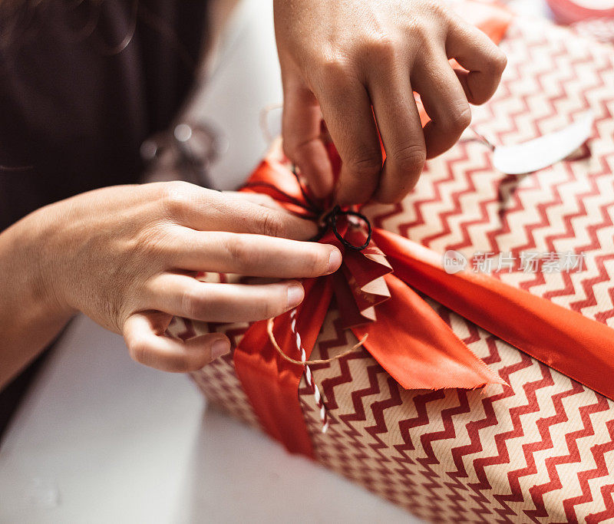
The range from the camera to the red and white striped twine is 37 cm.
